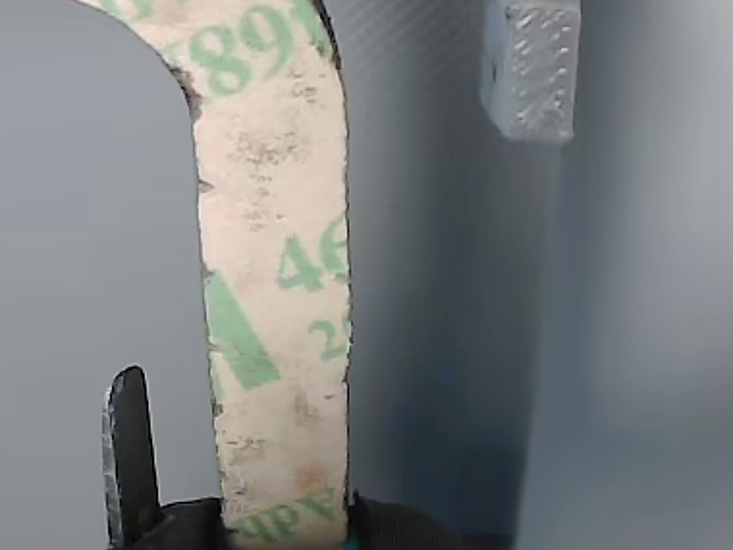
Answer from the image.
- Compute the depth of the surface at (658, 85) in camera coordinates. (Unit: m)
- 0.182 m
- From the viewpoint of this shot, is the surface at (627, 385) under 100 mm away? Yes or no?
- no
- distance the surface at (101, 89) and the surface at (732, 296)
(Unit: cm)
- 10.2 cm
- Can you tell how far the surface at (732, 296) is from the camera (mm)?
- 198 mm
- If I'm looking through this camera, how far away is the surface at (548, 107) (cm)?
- 11.4 cm
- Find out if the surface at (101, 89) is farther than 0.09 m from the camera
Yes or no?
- yes
